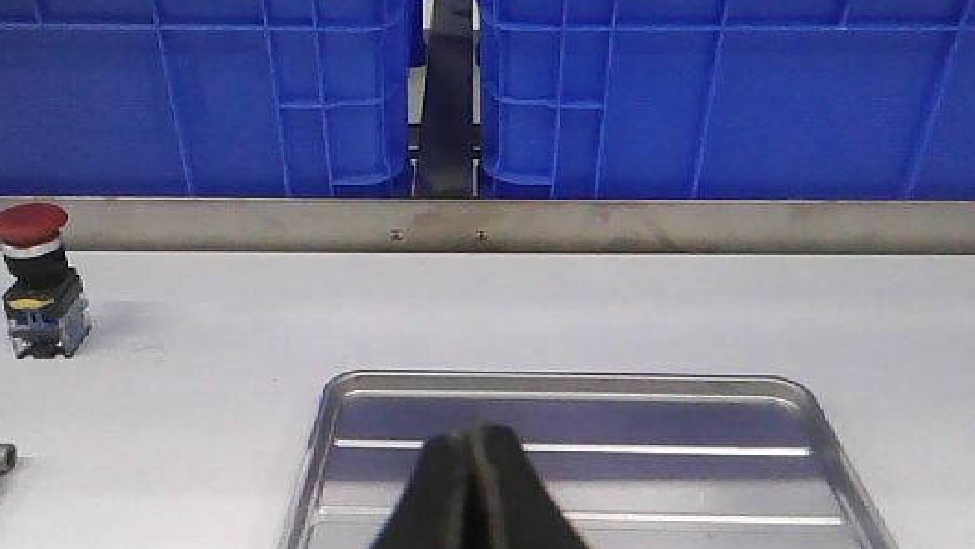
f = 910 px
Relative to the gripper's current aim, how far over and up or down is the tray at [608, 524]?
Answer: right by 5.8 cm, down by 16.2 cm
